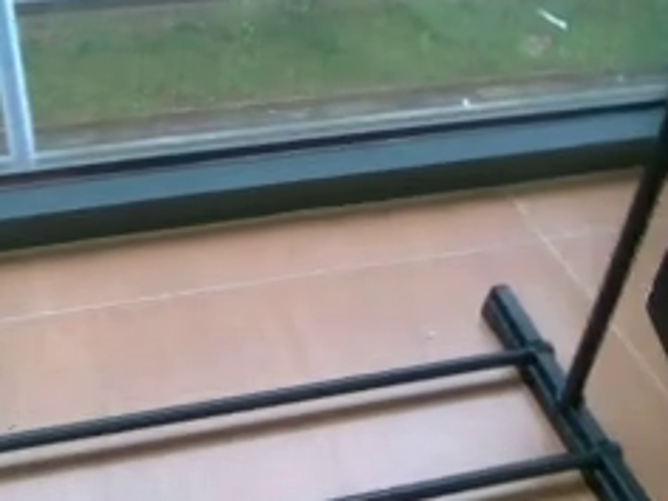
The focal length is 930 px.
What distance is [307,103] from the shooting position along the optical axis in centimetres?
127.1

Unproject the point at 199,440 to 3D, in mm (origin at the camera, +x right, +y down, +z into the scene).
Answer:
(-150, 212, 1010)

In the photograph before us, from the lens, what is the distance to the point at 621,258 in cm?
92.1

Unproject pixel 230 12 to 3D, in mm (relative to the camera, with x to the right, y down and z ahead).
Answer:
(-128, -289, 1140)

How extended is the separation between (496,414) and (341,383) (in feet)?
0.615

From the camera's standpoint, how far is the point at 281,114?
126.4 centimetres

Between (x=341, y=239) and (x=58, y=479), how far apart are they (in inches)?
21.60

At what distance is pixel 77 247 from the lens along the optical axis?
1242 millimetres

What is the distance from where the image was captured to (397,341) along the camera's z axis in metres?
1.174

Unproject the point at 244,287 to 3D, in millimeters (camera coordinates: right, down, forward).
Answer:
(-120, 50, 1219)

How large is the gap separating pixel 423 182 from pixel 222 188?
0.311 m

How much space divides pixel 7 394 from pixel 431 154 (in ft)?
2.284

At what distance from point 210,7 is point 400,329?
18.24 inches

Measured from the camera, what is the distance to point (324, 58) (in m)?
1.239

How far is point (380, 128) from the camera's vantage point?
135.4 centimetres

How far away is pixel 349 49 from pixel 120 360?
0.509 metres

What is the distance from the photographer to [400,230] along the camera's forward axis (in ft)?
4.454

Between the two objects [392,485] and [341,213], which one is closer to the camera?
[392,485]

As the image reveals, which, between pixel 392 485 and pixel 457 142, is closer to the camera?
pixel 392 485

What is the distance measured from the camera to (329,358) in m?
1.137
